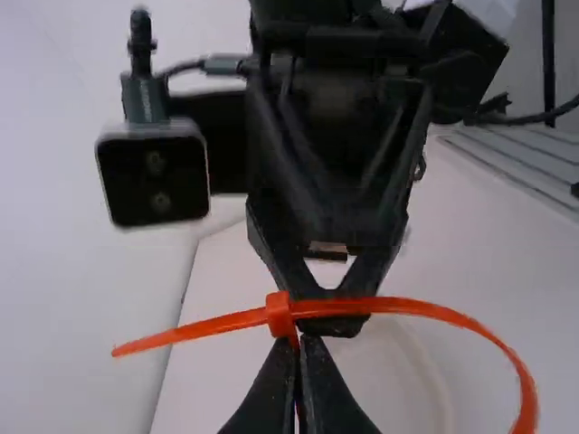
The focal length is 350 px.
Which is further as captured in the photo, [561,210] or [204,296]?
[204,296]

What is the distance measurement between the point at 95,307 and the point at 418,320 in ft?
1.542

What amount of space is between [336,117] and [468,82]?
12.4cm

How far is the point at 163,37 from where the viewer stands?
743mm

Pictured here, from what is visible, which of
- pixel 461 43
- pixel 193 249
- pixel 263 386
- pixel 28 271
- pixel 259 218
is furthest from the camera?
pixel 193 249

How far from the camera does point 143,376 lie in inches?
22.10

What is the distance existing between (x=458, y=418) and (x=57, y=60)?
0.912 metres

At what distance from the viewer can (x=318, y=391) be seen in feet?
0.204

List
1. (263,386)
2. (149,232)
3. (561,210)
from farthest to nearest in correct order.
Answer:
(149,232) > (561,210) > (263,386)

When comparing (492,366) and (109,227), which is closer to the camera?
(492,366)

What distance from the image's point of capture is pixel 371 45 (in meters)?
0.134

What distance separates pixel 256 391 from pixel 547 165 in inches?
25.67

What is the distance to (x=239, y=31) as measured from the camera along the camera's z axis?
2.475ft

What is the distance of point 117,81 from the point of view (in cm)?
77.1

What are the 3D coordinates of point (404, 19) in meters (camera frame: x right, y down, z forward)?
(0.070, -0.130, 0.226)

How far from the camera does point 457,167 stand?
2.406 ft

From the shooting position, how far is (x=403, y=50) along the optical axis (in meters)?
0.134

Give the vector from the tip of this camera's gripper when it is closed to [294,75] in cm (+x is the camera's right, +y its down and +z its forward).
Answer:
(-0.2, -9.1, 4.4)

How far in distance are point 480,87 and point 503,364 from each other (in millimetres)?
306

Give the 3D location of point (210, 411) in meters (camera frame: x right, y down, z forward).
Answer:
(-0.120, 0.264, 0.484)

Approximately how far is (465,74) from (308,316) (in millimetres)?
188

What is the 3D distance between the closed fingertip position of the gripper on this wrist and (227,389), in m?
0.471

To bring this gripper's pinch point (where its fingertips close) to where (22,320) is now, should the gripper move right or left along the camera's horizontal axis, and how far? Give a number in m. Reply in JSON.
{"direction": "left", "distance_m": 0.328}

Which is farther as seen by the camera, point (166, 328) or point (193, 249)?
point (193, 249)

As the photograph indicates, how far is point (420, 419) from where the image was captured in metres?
0.360

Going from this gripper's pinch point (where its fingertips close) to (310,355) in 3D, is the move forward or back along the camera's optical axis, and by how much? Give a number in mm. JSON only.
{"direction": "back", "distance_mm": 19}

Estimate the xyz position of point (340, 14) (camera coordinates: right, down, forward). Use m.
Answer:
(0.023, -0.111, 0.189)
